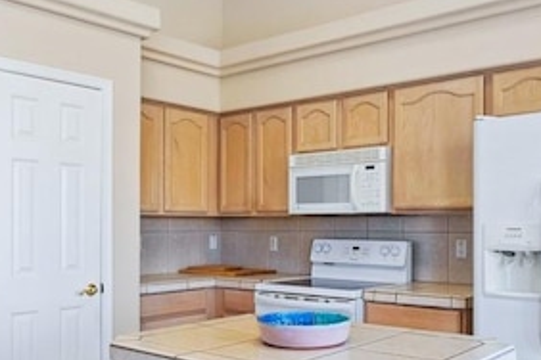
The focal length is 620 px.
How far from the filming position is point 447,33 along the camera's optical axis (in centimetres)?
345

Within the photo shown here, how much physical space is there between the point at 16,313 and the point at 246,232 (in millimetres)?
2156

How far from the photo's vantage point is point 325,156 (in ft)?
13.2

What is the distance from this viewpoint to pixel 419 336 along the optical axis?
195cm

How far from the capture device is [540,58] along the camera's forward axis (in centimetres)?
307

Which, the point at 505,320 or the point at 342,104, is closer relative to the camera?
the point at 505,320

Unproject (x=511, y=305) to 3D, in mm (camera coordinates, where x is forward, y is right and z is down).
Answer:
(2571, 1047, 547)

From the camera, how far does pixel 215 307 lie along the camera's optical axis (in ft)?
14.0

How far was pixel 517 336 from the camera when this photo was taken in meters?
2.54

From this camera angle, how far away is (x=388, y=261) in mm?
3924

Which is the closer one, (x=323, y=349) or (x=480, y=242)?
(x=323, y=349)

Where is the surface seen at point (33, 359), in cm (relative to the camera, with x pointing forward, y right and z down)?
(324, -123, 94)

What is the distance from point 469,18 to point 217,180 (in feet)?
7.37

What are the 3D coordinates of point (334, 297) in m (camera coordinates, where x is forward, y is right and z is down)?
(3.47, 0.37, 0.68)

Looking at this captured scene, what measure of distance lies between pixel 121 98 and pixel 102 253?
36.0 inches

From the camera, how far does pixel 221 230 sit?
5201 mm

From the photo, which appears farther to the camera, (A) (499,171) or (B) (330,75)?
(B) (330,75)

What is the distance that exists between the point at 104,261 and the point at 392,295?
5.37 ft

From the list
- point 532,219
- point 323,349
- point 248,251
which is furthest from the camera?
point 248,251

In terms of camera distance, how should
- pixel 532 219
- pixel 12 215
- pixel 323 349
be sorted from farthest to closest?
pixel 12 215, pixel 532 219, pixel 323 349

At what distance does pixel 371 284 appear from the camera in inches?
153

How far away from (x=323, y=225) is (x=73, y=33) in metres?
2.08

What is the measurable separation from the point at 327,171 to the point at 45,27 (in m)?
1.81
